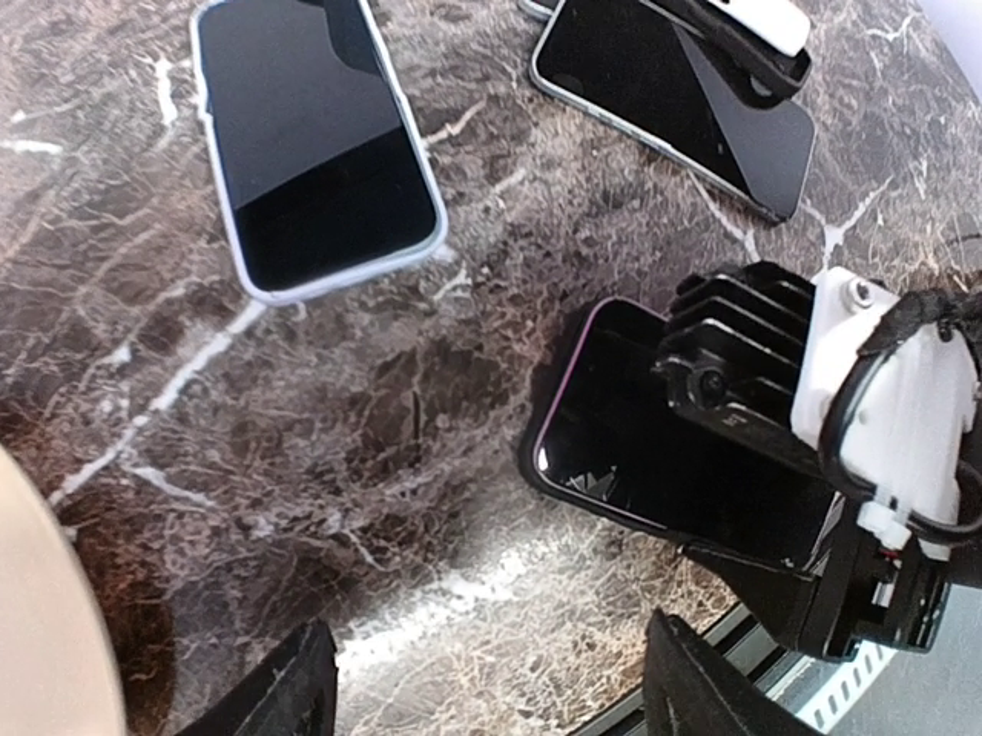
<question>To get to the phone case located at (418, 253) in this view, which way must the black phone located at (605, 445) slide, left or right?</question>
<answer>left</answer>
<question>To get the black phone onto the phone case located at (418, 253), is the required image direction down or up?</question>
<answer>up</answer>
